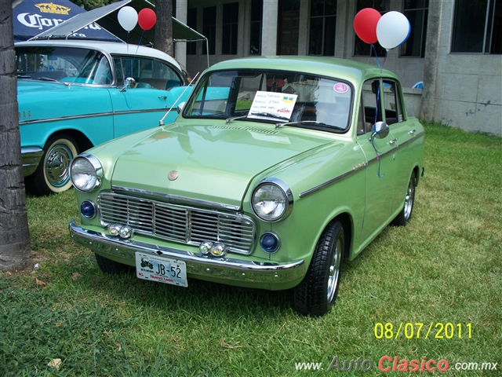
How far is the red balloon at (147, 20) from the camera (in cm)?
860.9
